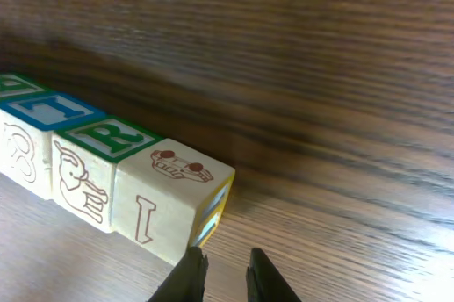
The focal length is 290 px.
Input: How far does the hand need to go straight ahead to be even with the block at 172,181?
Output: 0.005 m from the fingertips.
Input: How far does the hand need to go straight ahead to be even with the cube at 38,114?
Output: 0.027 m from the fingertips.
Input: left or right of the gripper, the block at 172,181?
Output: Left, that's it.
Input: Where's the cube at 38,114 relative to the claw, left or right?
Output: Left, judging by the image.
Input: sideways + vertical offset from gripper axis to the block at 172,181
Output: Move 0.016 m to the left and 0.028 m up.
